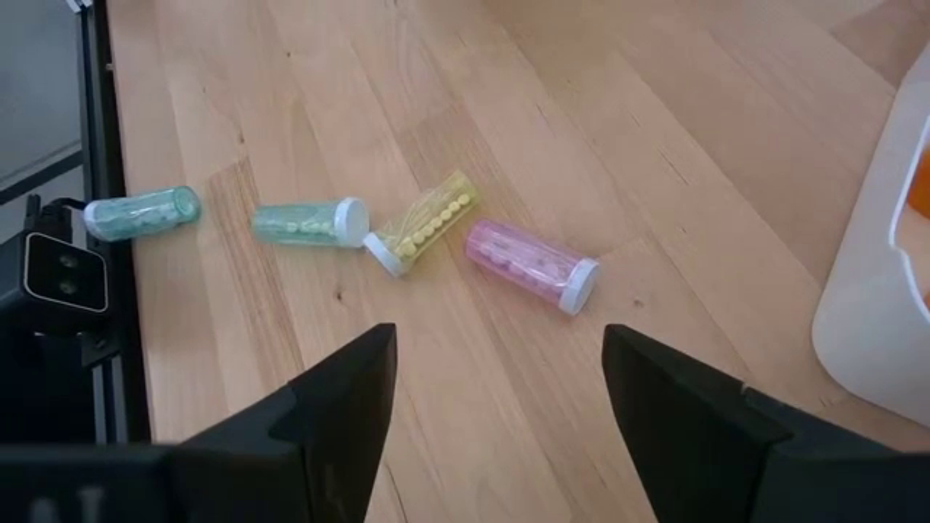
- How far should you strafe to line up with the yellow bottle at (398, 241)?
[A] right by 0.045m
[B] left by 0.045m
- B
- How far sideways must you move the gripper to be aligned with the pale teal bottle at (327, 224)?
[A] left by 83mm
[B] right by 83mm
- A
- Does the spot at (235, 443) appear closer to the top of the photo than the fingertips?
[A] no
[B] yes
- A
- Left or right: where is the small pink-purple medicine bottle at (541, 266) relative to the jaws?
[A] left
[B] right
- B
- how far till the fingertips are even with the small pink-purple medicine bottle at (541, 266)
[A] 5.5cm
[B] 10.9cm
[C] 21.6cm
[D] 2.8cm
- B
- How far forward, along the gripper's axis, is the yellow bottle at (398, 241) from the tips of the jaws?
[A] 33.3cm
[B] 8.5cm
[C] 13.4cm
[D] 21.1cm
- C
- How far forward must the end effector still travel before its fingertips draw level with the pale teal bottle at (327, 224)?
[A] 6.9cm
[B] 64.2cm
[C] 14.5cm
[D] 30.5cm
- C
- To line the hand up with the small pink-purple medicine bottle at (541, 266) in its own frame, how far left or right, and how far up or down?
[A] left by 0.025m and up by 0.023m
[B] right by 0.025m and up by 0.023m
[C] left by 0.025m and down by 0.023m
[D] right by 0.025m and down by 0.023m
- D
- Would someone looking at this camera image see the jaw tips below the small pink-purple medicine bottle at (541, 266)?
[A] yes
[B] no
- A
